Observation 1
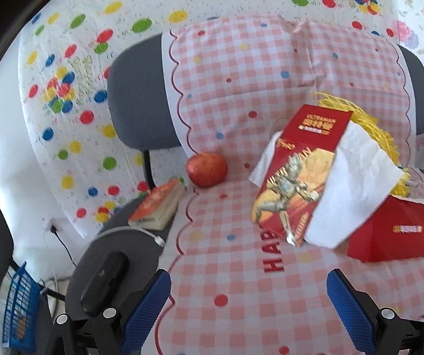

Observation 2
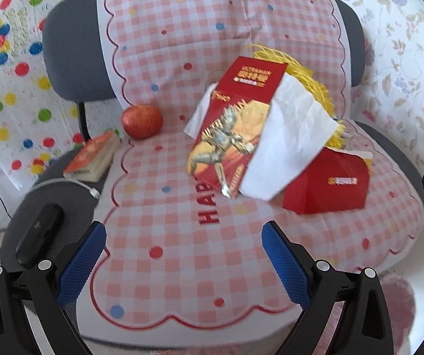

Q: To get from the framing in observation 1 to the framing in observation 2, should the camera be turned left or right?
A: right
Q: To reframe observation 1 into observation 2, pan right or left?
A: right
